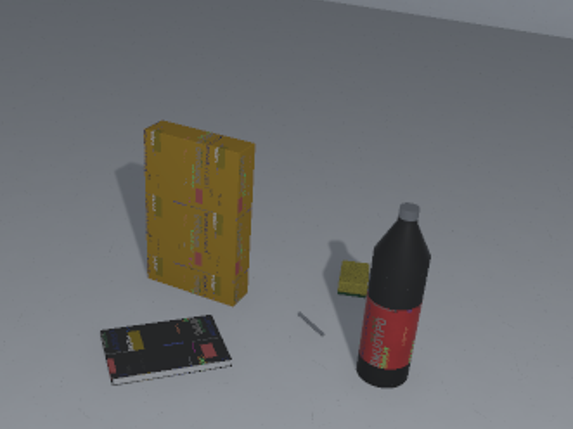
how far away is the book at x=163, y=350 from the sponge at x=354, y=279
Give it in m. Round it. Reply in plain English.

Best guess: 0.4 meters.

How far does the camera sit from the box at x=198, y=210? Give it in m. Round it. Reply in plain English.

It's about 1.3 meters away.

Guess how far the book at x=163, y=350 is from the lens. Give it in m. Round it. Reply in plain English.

Maybe 1.2 meters.

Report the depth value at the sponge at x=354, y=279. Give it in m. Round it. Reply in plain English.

It's 1.5 meters away.

